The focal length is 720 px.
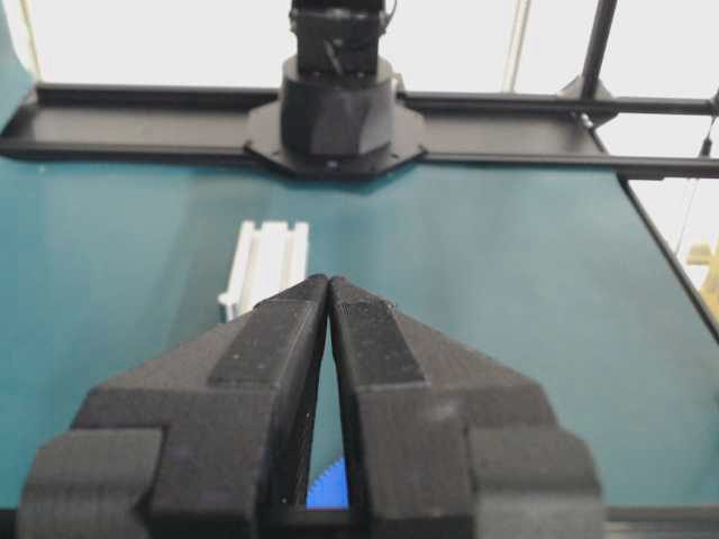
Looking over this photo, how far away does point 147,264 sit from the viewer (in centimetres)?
58.1

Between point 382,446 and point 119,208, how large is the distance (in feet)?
2.057

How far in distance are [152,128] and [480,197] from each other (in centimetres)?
38.6

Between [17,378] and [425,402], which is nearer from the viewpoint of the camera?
[425,402]

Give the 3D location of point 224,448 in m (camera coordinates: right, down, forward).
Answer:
(-0.015, 0.023, 0.087)

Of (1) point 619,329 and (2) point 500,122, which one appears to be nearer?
(1) point 619,329

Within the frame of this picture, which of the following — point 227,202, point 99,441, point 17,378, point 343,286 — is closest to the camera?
point 99,441

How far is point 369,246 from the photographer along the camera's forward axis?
614 millimetres

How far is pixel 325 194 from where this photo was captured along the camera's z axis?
2.307 ft

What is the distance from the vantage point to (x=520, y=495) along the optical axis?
0.075 m

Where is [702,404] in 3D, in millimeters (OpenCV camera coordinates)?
(225, 89, 450)

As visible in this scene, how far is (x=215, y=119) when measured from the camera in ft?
2.788

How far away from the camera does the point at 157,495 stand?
7.9 cm

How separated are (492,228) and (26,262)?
40.0 centimetres

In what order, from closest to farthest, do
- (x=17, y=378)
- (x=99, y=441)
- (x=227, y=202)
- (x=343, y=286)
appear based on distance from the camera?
1. (x=99, y=441)
2. (x=343, y=286)
3. (x=17, y=378)
4. (x=227, y=202)

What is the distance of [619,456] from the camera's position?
41.2 centimetres

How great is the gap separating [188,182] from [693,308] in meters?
0.474

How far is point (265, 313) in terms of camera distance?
0.438ft

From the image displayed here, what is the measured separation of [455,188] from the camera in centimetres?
72.2

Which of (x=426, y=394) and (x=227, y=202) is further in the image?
(x=227, y=202)

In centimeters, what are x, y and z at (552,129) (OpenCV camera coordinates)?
(24.6, -16.2, 85.6)

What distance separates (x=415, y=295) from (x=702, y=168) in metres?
0.415
